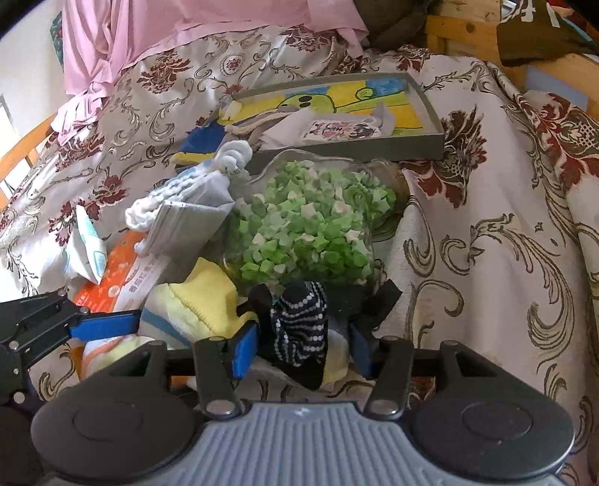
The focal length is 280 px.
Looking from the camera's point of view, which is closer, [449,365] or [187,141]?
[449,365]

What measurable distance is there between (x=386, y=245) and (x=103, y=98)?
0.944m

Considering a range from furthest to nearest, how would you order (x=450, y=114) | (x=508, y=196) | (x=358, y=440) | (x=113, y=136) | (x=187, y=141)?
(x=113, y=136) → (x=187, y=141) → (x=450, y=114) → (x=508, y=196) → (x=358, y=440)

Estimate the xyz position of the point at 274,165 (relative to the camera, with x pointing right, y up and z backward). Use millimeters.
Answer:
(-27, 87, -247)

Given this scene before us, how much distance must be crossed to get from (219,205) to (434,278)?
0.170 meters

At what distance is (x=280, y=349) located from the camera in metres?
0.130

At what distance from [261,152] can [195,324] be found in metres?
0.221

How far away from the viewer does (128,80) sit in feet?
1.752

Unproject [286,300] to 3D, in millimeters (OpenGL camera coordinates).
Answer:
(-9, -20, -136)

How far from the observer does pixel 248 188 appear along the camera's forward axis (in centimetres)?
23.4

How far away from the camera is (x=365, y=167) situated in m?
0.218

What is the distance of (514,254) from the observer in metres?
0.151

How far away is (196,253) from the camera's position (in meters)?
0.216

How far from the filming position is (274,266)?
0.196 meters

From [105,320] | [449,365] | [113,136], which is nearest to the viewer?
[449,365]

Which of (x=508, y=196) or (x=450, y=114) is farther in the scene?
(x=450, y=114)

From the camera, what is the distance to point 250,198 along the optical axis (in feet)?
0.755

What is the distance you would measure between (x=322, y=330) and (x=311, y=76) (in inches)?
21.39

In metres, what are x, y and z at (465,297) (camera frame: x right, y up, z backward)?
(0.122, -0.029, -0.182)

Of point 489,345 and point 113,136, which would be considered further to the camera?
point 113,136

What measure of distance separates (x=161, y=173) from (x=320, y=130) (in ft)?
0.854

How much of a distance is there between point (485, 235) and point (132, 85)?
0.806 metres

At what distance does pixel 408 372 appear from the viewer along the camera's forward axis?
7.0cm
